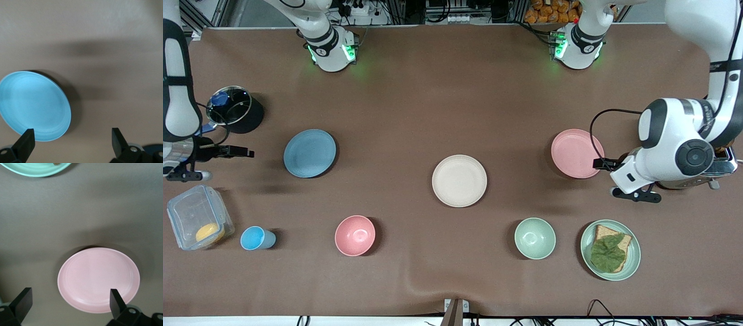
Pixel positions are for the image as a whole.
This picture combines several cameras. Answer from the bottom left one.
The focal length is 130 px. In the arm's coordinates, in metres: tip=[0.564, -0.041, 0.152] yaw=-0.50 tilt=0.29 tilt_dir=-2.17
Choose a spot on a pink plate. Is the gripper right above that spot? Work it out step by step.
Pink plate: pixel (98, 279)
Going straight down, the gripper lands at: (77, 247)
Offset right in the image ≈ 0.053 m
Offset up in the image ≈ -0.088 m
Image right, in the arm's axes = (cos(yaw), sin(yaw)) = (cos(-0.50), sin(-0.50)) = (0.878, -0.479)
Image up, in the arm's axes = (-sin(yaw), cos(yaw)) = (0.479, 0.878)
Move = offset right * image right + offset up * image up = 0.053 * (0.878, -0.479) + (-0.088) * (0.479, 0.878) = (0.004, -0.103) m
New position = tip + move = (0.564, -0.041) + (0.004, -0.103) = (0.568, -0.144) m
Length of the move = sqrt(0.004^2 + (-0.103)^2) = 0.103 m
Lined up (within 0.02 m)? 0.103 >= 0.02, so no
